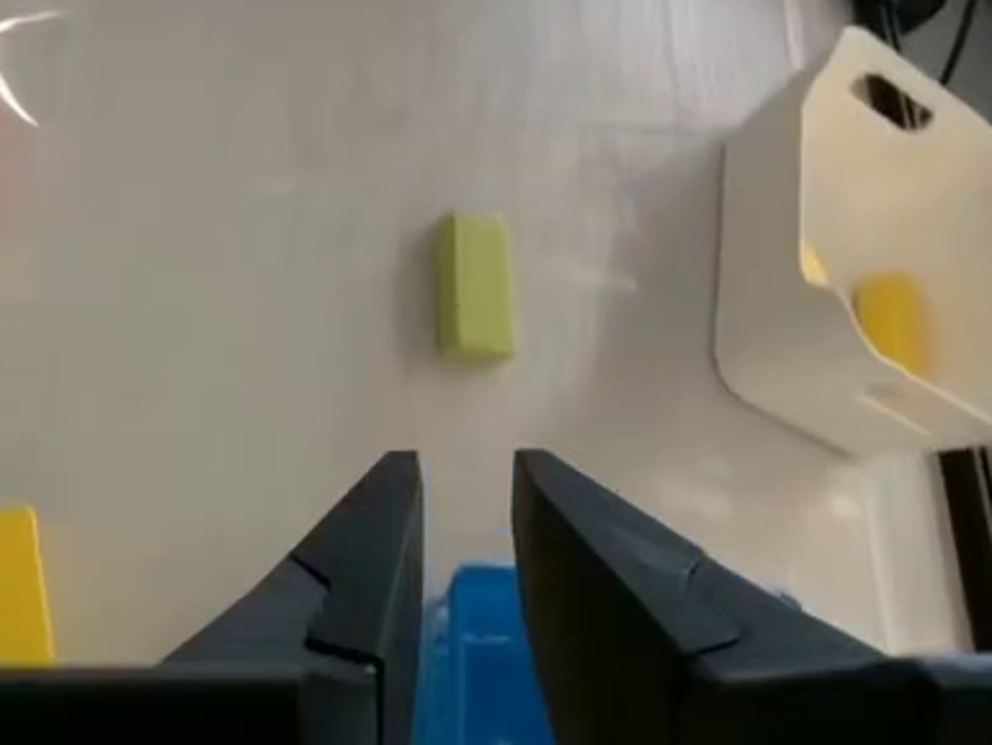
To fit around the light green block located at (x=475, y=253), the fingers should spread three centimetres.
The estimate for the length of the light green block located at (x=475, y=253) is six centimetres.
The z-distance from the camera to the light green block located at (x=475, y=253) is thirty-five centimetres.
